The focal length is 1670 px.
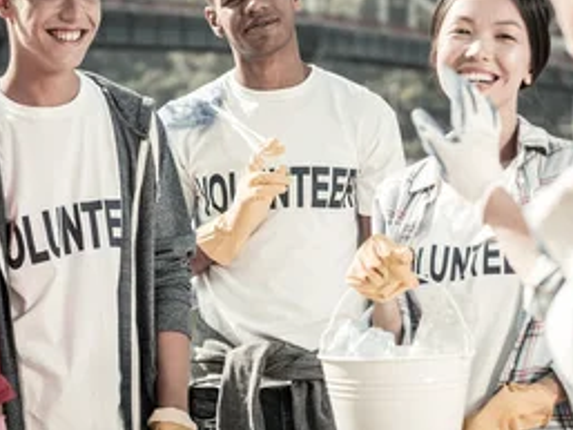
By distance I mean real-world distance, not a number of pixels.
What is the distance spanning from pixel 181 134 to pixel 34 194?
0.62 m

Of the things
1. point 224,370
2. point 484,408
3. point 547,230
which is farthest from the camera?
point 224,370

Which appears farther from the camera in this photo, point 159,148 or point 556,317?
point 159,148

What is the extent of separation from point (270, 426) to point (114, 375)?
459 mm

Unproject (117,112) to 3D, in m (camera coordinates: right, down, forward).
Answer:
(-0.29, -0.18, 2.91)

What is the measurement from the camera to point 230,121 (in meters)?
3.36

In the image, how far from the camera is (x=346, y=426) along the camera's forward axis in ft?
8.04

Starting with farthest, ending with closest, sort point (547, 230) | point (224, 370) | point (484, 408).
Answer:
point (224, 370) > point (484, 408) > point (547, 230)

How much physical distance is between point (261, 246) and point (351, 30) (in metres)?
30.7

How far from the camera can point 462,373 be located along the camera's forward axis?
2.43m

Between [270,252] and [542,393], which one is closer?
[542,393]

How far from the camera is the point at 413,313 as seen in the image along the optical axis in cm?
264

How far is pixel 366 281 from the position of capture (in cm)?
249

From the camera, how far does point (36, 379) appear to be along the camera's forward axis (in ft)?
9.19

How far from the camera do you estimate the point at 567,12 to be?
1558 mm

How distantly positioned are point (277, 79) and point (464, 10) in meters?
0.76

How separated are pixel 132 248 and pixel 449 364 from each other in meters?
0.69

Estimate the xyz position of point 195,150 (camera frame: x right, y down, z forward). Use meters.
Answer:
(-0.18, -0.13, 3.36)

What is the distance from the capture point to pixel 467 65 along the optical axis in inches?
106

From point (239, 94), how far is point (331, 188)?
0.94 feet

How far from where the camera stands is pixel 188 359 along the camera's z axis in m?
2.93

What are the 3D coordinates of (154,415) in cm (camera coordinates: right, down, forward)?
(-23, 34, 286)

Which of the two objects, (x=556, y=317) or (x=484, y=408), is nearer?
(x=556, y=317)
